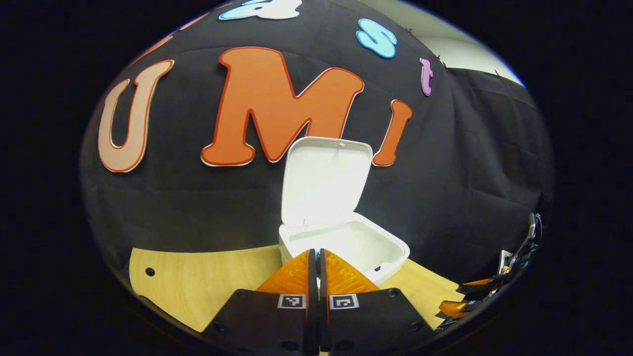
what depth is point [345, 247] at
Roughly 404 millimeters
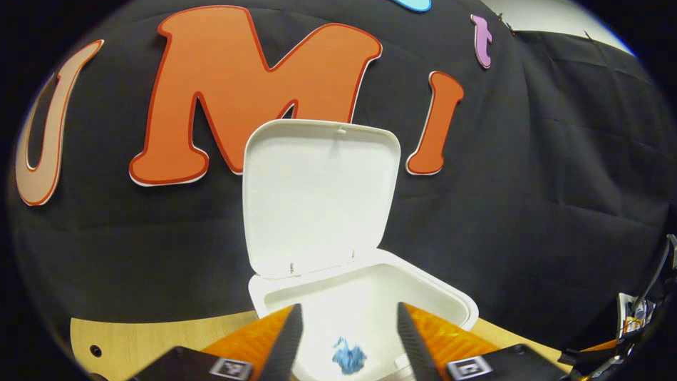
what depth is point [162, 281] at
Roughly 319 millimeters
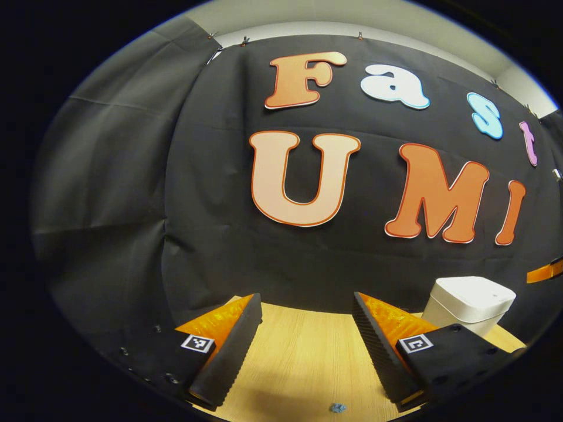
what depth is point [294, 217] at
Roughly 572 millimeters
